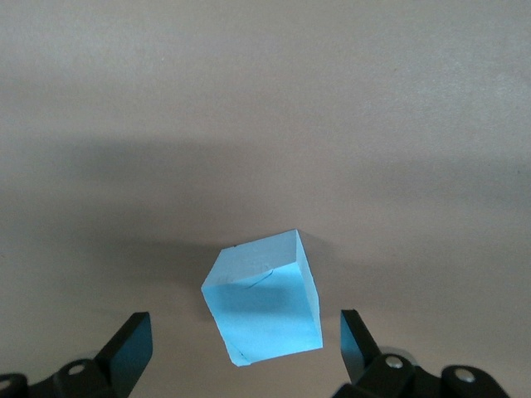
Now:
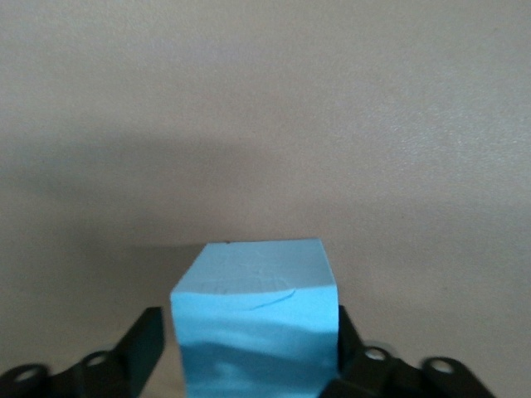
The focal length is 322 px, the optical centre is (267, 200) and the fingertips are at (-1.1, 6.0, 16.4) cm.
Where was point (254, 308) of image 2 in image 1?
[250, 286]
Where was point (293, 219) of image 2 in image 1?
[285, 215]
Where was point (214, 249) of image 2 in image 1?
[226, 253]
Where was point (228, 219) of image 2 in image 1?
[230, 222]
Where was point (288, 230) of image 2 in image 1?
[280, 227]
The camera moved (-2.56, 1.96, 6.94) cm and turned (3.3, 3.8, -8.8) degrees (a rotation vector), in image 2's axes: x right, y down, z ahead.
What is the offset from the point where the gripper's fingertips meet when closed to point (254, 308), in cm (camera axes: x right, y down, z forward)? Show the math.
In image 1: (250, 286)
Lens distortion: small
With the camera's turn undone = (250, 286) rotated by (-3.3, -3.8, 8.8) degrees = (213, 301)
Parallax in x = 213 − 254 = -41 px
Pixels from centre = 213 − 267 = -54 px
Depth = (focal length × move right − pixels from centre × move ahead) / parallax = (322 × (-2.56) − (-54) × 6.94) / (-41) = (-824.32 − (-374.76)) / (-41) = -449.56 / (-41) = 11.0 cm
Right of the camera = (x − centre x) × depth / focal length = (254 − 267) × 11.0 / 322 = -0.4 cm
Down from the camera = (y − centre y) × depth / focal length = (308 − 200) × 11.0 / 322 = 3.7 cm
From the fingertips = (right, down, depth) − fingertips = (-0.4, 3.7, 11.0) − (-1.1, 6.0, 16.4) = (0.7, -2.3, -5.4) cm
Between the fingers? no
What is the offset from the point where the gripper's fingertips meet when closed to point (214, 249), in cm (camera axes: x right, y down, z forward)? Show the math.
In image 1: (226, 253)
Lens distortion: small
With the camera's turn undone = (226, 253) rotated by (-3.3, -3.8, 8.8) degrees = (194, 264)
Parallax in x = 194 − 214 = -20 px
Pixels from centre = 194 − 267 = -73 px
Depth = (focal length × move right − pixels from centre × move ahead) / parallax = (322 × (-2.56) − (-73) × 6.94) / (-20) = (-824.32 − (-506.62)) / (-20) = -317.7 / (-20) = 15.9 cm
Right of the camera = (x − centre x) × depth / focal length = (214 − 267) × 15.9 / 322 = -2.6 cm
Down from the camera = (y − centre y) × depth / focal length = (249 − 200) × 15.9 / 322 = 2.4 cm
From the fingertips = (right, down, depth) − fingertips = (-2.6, 2.4, 15.9) − (-1.1, 6.0, 16.4) = (-1.5, -3.6, -0.5) cm
Between the fingers? no
